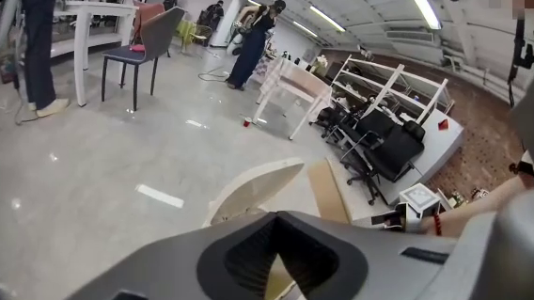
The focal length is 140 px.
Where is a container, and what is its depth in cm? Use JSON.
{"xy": [329, 187], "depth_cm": 32.2}
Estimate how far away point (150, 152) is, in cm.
70.3
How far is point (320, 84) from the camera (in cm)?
130.6
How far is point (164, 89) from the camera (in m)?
1.25
